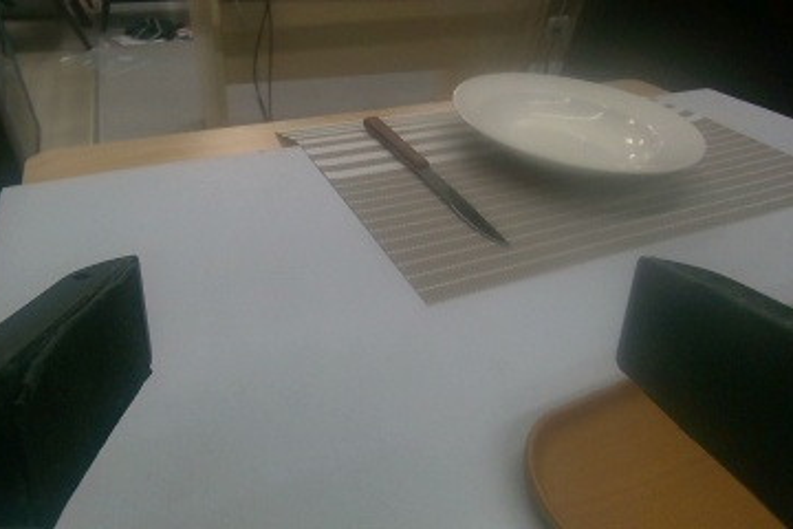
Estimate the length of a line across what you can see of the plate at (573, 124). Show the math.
True size ≈ 20.8 cm
Edges: (455, 101), (703, 151)
Size in pixels = √((703 − 455)² + (151 − 101)²) = 253 px
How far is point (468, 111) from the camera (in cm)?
43.0
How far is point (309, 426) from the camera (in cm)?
21.8
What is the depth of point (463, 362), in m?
0.251
